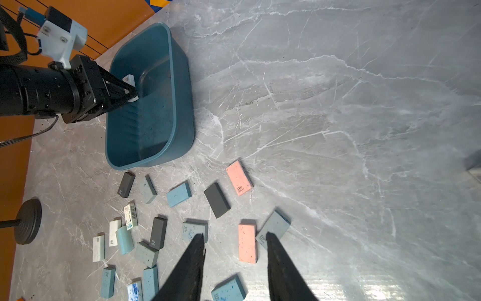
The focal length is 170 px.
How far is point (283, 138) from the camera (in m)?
0.25
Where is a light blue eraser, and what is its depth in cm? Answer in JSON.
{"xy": [179, 193], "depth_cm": 29.1}
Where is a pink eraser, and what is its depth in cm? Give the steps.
Position in the image: (239, 180)
Endpoints: (231, 164), (245, 191)
Size in pixels = sqrt((245 - 231)^2 + (191 - 164)^2) = 30 px
Actual size: about 4.4 cm
Depth = focal length * actual size / size in pixels = 170 * 4.4 / 30 = 24.9 cm
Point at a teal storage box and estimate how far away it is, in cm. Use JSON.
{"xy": [149, 128], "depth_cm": 36.0}
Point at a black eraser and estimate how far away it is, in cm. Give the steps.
Position in the image: (214, 195)
Endpoints: (209, 186), (223, 213)
Size in pixels = sqrt((223 - 209)^2 + (213 - 186)^2) = 30 px
Actual size: about 4.5 cm
Depth = focal length * actual size / size in pixels = 170 * 4.5 / 30 = 25.5 cm
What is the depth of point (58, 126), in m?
0.53
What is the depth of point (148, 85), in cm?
38.6
